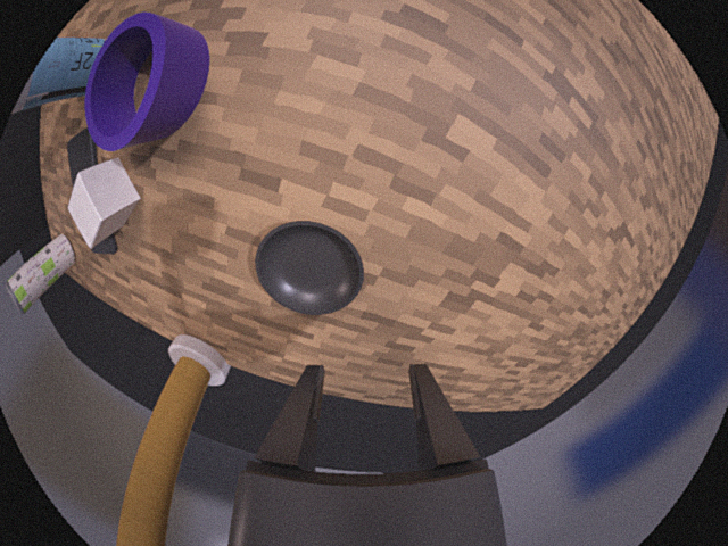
Lining my fingers up with the bowl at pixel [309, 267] takes a sideways move of 0.043 metres to the left.
Right now, the block is 0.235 metres from the gripper tips.
To be in line with the spot at pixel [357, 274], the fingertips should slide 0.006 metres to the left.
I need to move sideways to line up with the spot at pixel [337, 40], and the move is 0.018 metres to the left.
The left/right gap between the gripper fingers and the spot at pixel [382, 374] measures 0.021 metres to the right.
The gripper's remaining advance to be level with the bowl is 0.082 metres.
